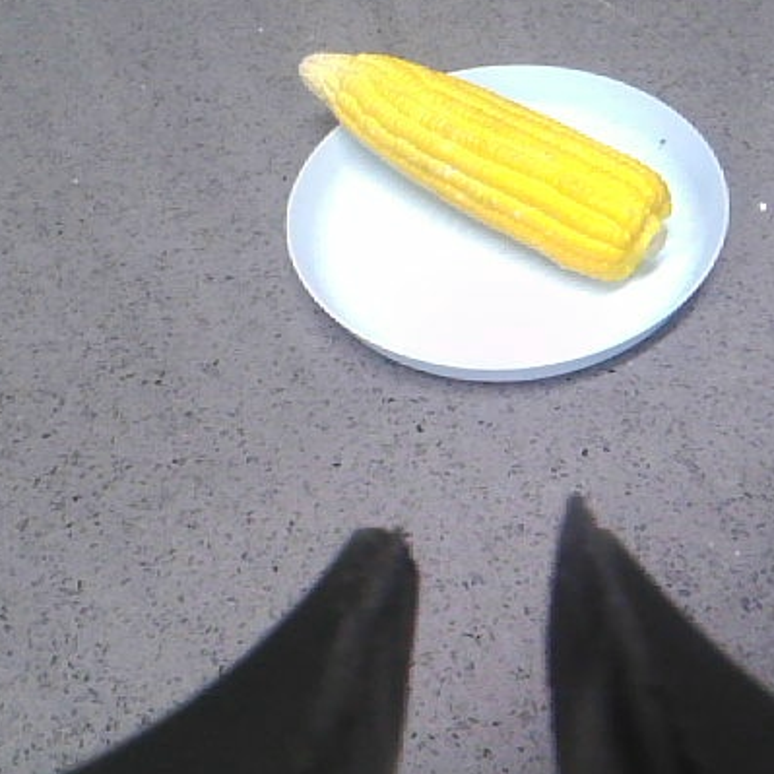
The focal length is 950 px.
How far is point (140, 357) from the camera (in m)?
0.386
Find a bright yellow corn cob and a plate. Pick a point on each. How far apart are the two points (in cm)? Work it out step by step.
Bright yellow corn cob: pixel (518, 169), depth ≈ 37.4 cm
Plate: pixel (429, 286), depth ≈ 39.3 cm
Offset in the image plane ≈ 5.7 cm
Depth offset = 39.3 - 37.4 = 1.9 cm
Straight-line distance = √(offset in the image plane² + depth offset²) = √(5.7² + 1.9²) = 6.0 cm
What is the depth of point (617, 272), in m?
0.370
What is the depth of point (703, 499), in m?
0.329
